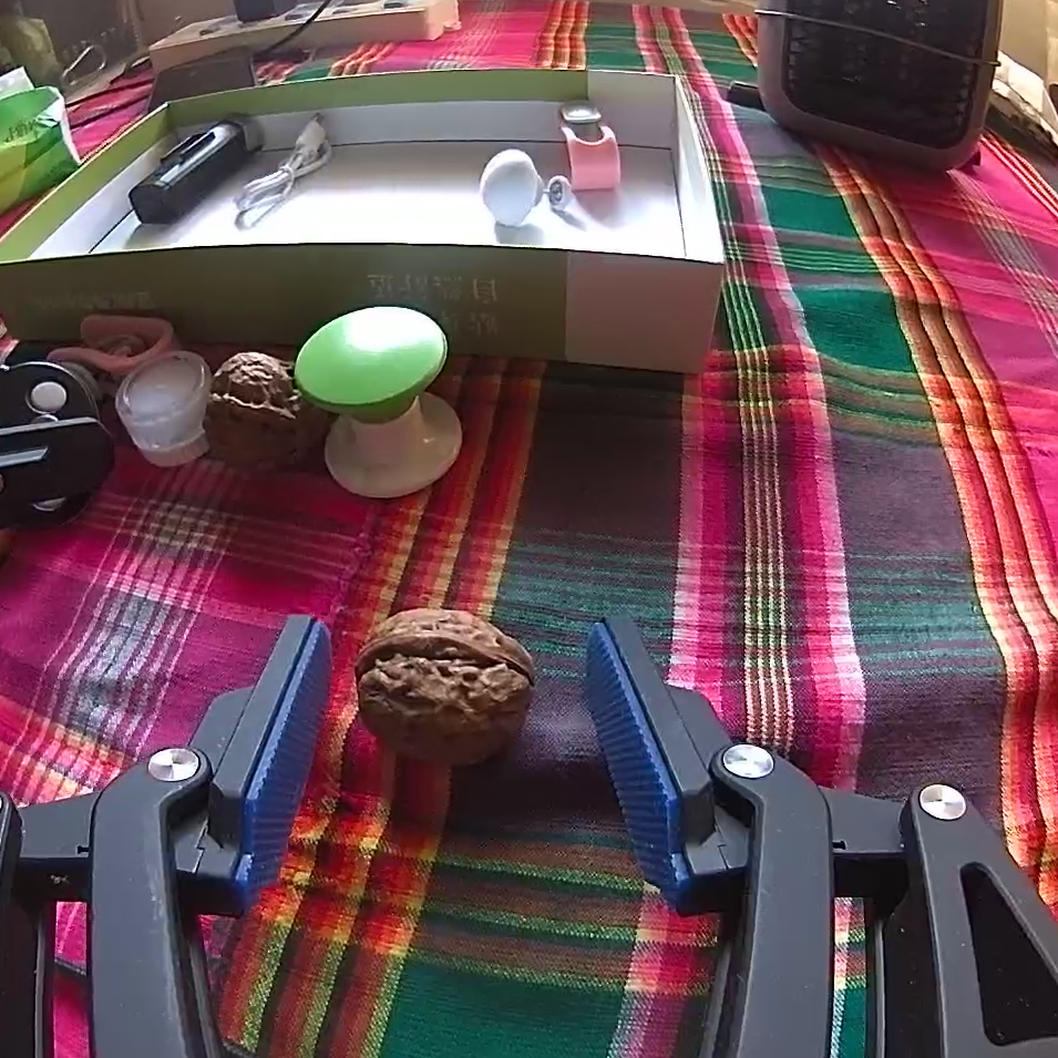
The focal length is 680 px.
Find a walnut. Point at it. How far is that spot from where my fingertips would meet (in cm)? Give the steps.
Where the fingertips would meet: at (457, 648), depth ≈ 12.9 cm
Walnut: at (443, 685), depth ≈ 10.3 cm
Ahead = object depth - fingertip depth = 10.3 - 12.9 = -2.6 cm
Right of the fingertips ≈ -0.2 cm
Down from the fingertips ≈ -0.1 cm
Total distance = √(ahead² + right² + down²) = √((-2.6)² + (-0.2)² + (-0.1)²) = 2.6 cm
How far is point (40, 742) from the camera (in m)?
0.121
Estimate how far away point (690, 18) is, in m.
0.441
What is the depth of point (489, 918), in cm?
9.5
